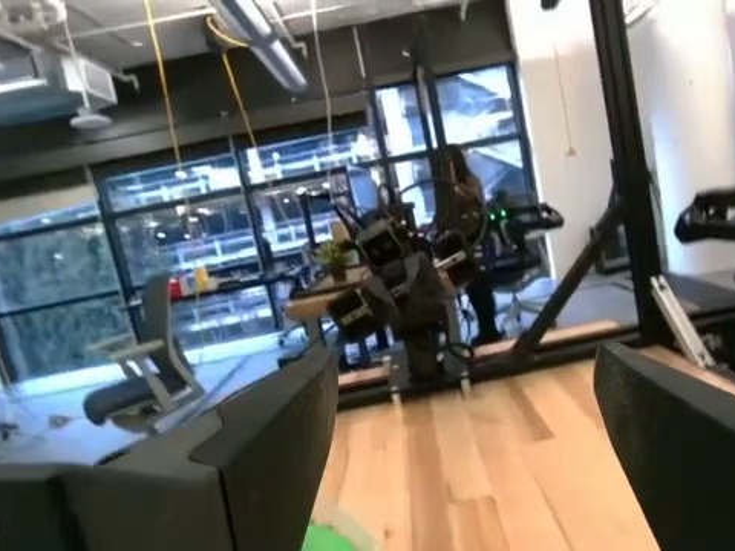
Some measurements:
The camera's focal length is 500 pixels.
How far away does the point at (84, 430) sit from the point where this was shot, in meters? 4.020
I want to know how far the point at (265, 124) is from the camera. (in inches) 191.2
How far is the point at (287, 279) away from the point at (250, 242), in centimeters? 50.0
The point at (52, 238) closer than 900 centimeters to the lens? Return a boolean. True
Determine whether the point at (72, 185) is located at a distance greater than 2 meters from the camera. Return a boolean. True
